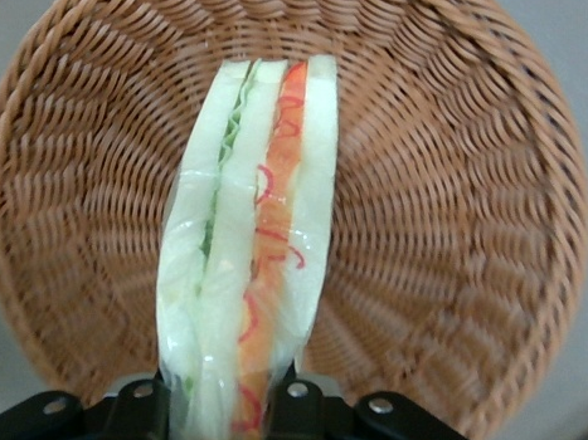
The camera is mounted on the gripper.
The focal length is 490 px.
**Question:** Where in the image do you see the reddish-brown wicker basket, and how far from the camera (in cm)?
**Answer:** x=445, y=204, 26 centimeters

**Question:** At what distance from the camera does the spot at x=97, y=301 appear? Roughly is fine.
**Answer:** ~29 centimeters

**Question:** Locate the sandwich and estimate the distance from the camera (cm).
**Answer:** x=249, y=253, 15 centimeters

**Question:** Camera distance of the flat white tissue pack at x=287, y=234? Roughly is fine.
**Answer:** I can't see the flat white tissue pack here.

